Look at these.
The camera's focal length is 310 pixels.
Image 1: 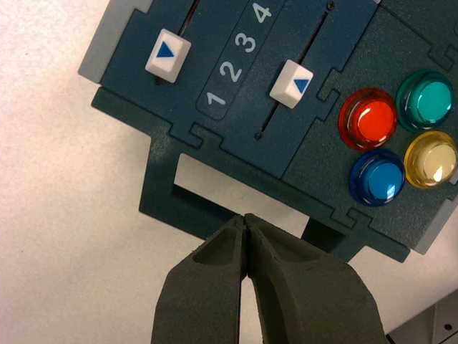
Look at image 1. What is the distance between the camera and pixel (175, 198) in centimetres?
Around 15.4 centimeters.
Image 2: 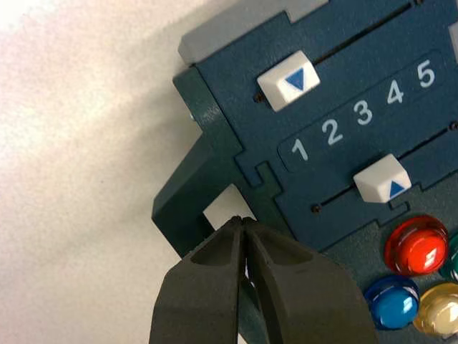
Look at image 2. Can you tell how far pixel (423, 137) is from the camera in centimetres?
Its depth is about 12.4 centimeters.
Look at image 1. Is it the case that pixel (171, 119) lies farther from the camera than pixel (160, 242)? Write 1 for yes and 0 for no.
0
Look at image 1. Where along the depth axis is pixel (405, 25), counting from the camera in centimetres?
Close to 15.4 centimeters.
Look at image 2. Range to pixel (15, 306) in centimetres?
About 21.3 centimeters from the camera.
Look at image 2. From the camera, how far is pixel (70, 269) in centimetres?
21.2 centimeters, roughly.
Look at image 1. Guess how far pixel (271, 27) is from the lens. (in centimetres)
Looks like 14.3 centimeters.
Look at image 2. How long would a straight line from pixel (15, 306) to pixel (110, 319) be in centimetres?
Somewhere around 6.5 centimeters.
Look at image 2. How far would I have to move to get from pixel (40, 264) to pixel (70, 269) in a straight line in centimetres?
It's about 1.9 centimeters.
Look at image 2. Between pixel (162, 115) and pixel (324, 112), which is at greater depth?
Pixel (162, 115), I'd say.
